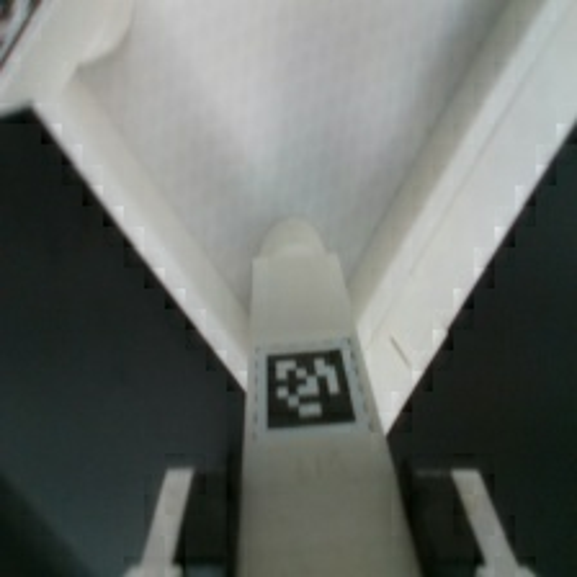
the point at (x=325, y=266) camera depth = 118 mm
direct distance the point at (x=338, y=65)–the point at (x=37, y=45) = 105 mm
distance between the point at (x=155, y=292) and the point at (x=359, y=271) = 90 mm
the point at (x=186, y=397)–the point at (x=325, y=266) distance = 101 mm
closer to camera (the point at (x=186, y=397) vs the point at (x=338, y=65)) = The point at (x=338, y=65)
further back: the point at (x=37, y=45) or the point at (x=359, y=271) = The point at (x=359, y=271)
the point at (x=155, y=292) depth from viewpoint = 181 mm
